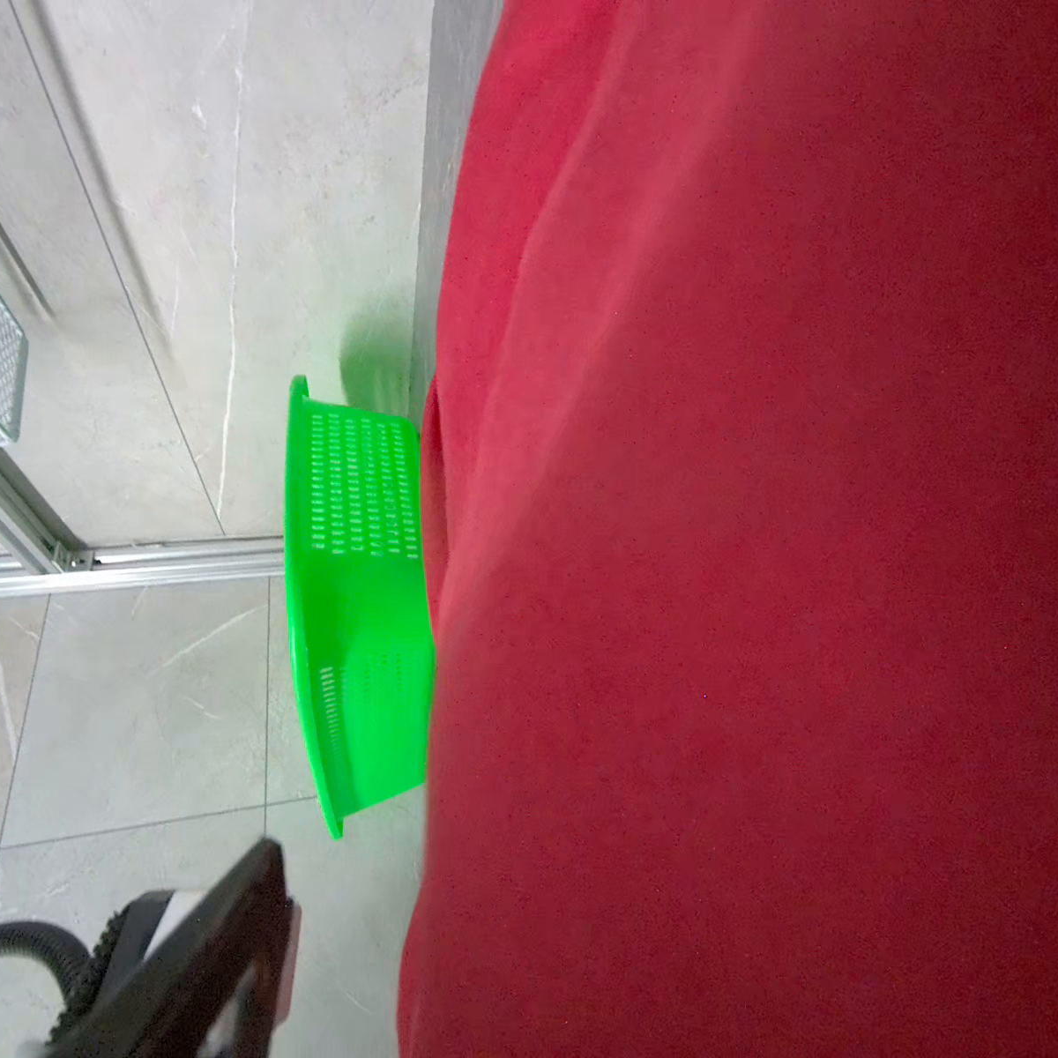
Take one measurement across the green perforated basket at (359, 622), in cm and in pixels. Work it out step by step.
True span ≈ 33.1 cm
Edges: (344, 408), (373, 804)
Span in the image = √((373 - 344)² + (804 - 408)²) = 397 px
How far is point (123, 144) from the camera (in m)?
0.37
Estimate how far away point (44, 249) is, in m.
0.42
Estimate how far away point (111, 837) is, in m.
0.61
